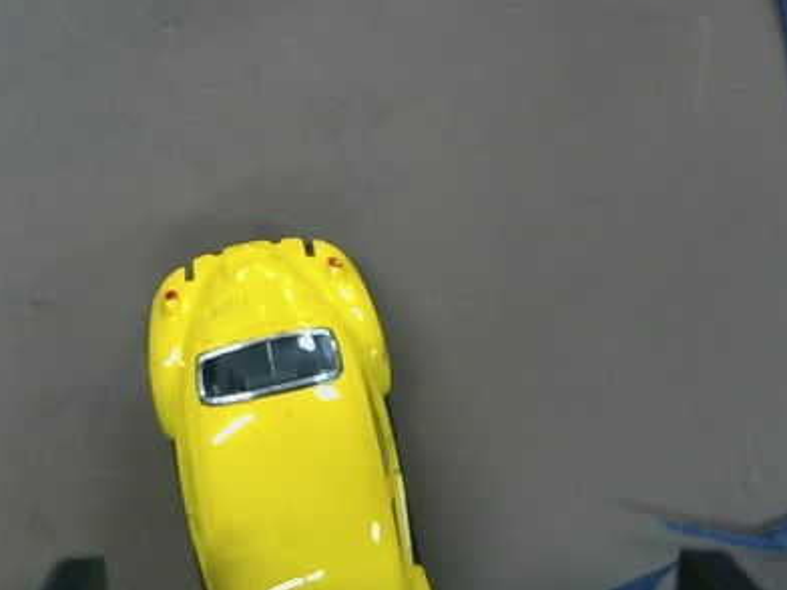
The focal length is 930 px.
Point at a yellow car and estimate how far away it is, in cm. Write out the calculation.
Location: (266, 340)
Endpoints: (187, 511), (398, 470)
Apparent span = sqrt((398 - 187)^2 + (511 - 470)^2) = 215 px
Real span ≈ 4.0 cm
Distance = focal length * real span / apparent span = 930 * 4.0 / 215 = 17.3 cm
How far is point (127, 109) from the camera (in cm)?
19.5
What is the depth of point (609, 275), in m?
0.204
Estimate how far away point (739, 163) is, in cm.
20.5
